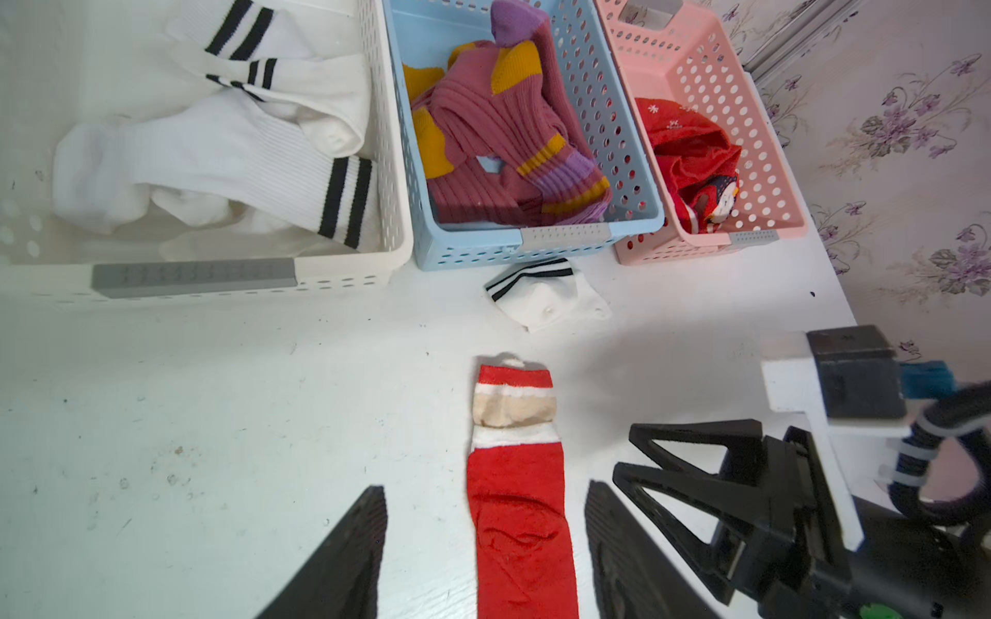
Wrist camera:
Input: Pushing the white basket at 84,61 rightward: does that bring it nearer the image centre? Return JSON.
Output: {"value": "yes"}
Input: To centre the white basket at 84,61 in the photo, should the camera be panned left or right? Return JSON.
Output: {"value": "left"}
